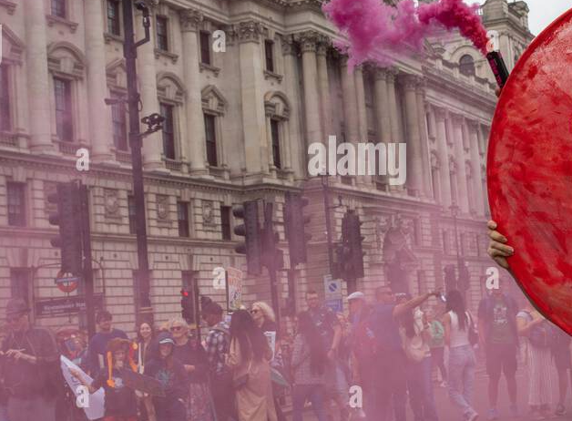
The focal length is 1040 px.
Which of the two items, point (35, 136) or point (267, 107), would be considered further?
point (267, 107)

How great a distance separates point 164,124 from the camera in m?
16.6

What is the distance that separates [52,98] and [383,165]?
11759 mm

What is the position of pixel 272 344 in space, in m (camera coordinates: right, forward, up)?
(-0.17, 13.60, -1.75)

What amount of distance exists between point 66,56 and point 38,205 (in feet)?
12.1

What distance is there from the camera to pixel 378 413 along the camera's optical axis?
11.6 meters

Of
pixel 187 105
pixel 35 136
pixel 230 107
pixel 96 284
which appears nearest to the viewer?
pixel 35 136

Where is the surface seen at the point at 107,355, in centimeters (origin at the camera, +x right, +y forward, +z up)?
(-177, 1052, -145)

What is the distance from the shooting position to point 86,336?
40.3 ft

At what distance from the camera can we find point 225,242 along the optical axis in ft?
57.5

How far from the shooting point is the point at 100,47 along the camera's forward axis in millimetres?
14719

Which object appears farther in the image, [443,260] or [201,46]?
[201,46]

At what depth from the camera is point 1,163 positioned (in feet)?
27.9

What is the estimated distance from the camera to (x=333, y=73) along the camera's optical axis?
16.1 meters

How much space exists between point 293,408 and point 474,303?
34.5 feet

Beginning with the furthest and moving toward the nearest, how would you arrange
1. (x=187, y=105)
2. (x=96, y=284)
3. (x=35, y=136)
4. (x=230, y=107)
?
(x=230, y=107) → (x=187, y=105) → (x=96, y=284) → (x=35, y=136)

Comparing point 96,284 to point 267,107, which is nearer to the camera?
point 96,284

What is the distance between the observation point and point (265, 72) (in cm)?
1869

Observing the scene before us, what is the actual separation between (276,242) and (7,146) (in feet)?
24.6

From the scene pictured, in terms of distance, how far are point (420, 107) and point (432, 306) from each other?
14.7 feet

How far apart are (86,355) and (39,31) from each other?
3.60 metres

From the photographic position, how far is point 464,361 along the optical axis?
12.0 meters

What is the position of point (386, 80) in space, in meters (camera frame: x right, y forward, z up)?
(1.93, 19.87, 2.49)
